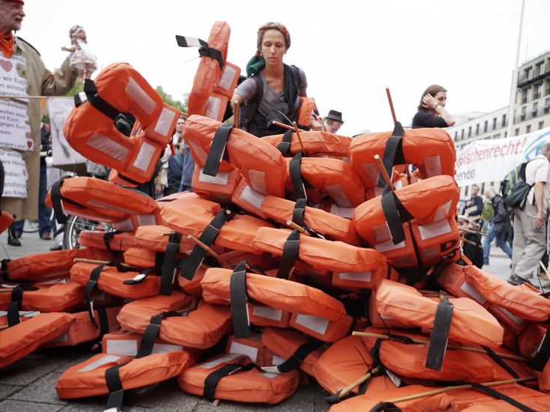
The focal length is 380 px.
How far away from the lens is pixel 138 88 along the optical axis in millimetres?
2384

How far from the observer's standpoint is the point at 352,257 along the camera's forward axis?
1.83 meters

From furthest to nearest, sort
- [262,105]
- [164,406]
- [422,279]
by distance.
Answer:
[262,105] > [422,279] > [164,406]

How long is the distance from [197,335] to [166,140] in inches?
51.5

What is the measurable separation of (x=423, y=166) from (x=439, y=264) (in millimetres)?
600

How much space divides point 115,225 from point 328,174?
5.29ft

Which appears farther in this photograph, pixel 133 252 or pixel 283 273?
pixel 133 252

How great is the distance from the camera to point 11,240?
671 centimetres

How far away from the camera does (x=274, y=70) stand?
11.3 ft

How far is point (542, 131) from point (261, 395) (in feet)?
33.5

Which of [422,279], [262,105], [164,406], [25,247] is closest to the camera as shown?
[164,406]

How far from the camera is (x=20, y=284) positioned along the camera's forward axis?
8.89 feet

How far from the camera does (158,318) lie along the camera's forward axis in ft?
6.91

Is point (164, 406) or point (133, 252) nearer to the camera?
point (164, 406)

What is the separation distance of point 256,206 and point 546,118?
201ft

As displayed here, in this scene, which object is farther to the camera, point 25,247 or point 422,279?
point 25,247

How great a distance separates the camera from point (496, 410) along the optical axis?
147 centimetres

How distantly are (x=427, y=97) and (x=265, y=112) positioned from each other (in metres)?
2.08

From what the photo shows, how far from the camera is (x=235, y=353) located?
87.2 inches

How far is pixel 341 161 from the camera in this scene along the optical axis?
7.71 ft

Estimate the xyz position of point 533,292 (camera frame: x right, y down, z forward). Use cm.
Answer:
(138, 46, 200)

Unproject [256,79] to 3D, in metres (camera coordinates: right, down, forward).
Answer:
(-0.16, -1.13, 3.40)

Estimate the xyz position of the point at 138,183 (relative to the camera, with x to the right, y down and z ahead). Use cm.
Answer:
(-99, -16, 283)
